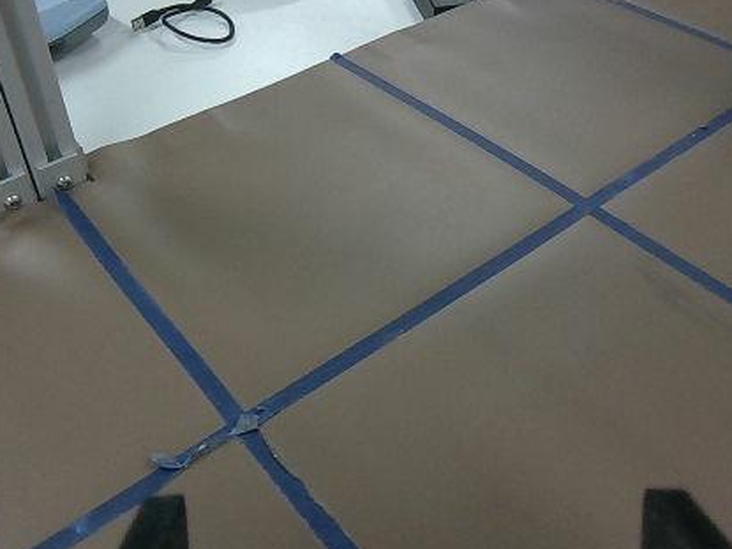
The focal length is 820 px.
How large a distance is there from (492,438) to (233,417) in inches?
4.68

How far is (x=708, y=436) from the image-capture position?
374 millimetres

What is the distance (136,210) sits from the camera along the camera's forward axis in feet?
1.613

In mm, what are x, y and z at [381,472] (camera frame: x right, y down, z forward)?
(7, 86, 362)

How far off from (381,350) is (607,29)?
1.255 ft

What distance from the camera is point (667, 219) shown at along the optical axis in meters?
0.481

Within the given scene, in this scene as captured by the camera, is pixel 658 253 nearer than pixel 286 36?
Yes

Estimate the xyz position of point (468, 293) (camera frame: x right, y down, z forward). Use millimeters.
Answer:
(54, 10, 439)

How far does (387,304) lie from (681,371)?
0.484 ft

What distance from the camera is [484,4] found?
0.684 meters

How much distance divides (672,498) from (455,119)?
439 mm

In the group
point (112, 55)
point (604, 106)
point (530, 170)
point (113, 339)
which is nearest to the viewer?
point (113, 339)

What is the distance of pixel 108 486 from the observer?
1.174 ft

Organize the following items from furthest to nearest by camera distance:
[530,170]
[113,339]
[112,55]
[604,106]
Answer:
[112,55] → [604,106] → [530,170] → [113,339]

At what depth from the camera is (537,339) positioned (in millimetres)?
416

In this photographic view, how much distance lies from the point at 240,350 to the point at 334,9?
1.686ft

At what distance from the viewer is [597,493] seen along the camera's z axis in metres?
0.354

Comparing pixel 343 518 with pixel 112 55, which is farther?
pixel 112 55

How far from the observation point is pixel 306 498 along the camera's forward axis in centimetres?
35.3

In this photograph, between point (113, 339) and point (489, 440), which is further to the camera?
point (113, 339)

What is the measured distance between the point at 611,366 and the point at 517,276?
2.85 inches

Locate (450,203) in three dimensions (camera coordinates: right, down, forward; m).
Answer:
(0.051, -0.043, 0.493)

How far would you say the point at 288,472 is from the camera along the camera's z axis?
0.362 m
